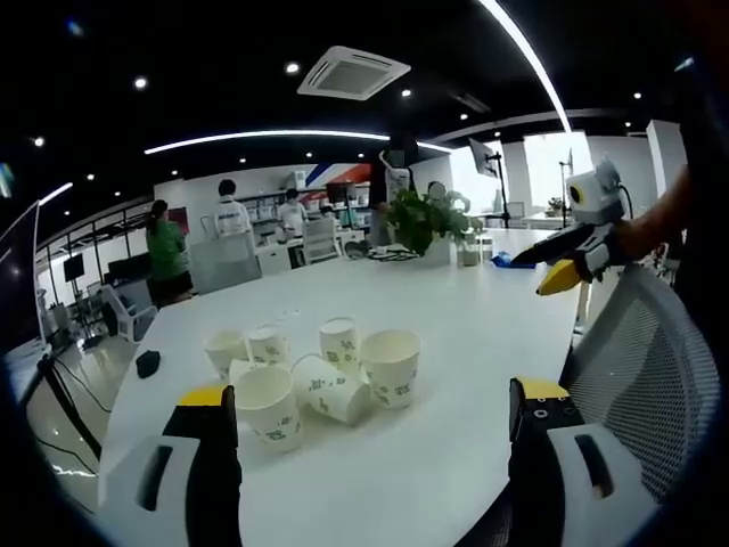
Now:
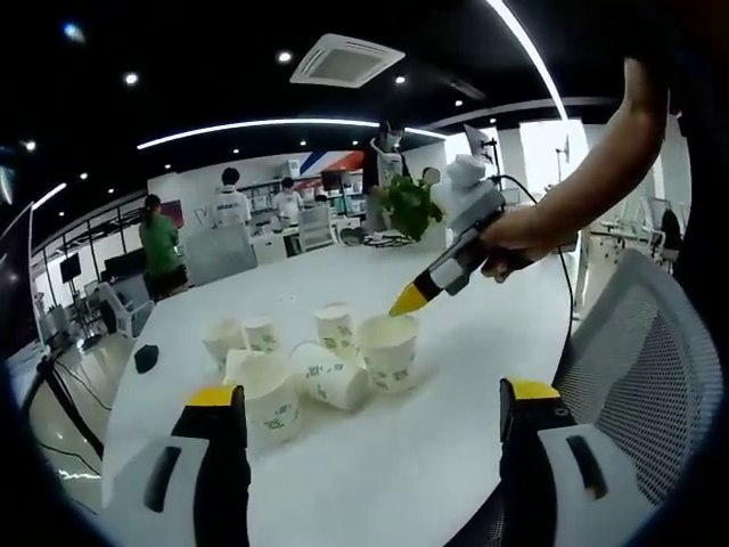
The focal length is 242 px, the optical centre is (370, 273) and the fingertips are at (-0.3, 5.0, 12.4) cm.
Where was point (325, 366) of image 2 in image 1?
[327, 380]
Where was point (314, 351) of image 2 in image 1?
[317, 364]
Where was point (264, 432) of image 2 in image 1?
[266, 443]
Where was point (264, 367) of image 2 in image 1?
[267, 379]
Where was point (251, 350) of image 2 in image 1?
[254, 361]
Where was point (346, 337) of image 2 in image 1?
[349, 352]
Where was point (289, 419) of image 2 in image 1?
[291, 431]
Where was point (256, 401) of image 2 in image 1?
[258, 412]
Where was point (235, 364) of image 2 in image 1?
[237, 374]
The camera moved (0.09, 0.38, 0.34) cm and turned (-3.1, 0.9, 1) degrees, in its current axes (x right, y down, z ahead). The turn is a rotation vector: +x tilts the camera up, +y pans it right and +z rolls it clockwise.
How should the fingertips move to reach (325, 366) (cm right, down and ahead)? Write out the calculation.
Same point in image 1: (327, 380)
Lens distortion: small
With the camera's turn undone = (327, 380) rotated by (3.1, -0.9, -1) degrees = (326, 366)
Parallax in x = 326 - 325 = 1 px, too small to triangulate
Depth ≈ 25.1 cm
Right of the camera ≈ -5.0 cm
Down from the camera ≈ 10.4 cm
Offset = (right, down, depth) - fingertips = (-5.0, 10.4, 25.1) - (-0.3, 5.0, 12.4) = (-4.7, 5.4, 12.7) cm
Would the fingertips close on that exact spot? no
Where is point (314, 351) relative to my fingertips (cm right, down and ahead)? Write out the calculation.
Same point in image 1: (317, 364)
Lens distortion: small
With the camera's turn undone = (317, 364) rotated by (3.1, -0.9, -1) degrees = (315, 351)
Parallax in x = 315 - 314 = 1 px, too small to triangulate
Depth ≈ 27.3 cm
Right of the camera ≈ -6.7 cm
Down from the camera ≈ 9.4 cm
Offset = (right, down, depth) - fingertips = (-6.7, 9.4, 27.3) - (-0.3, 5.0, 12.4) = (-6.4, 4.4, 14.9) cm
Would the fingertips close on that exact spot? no
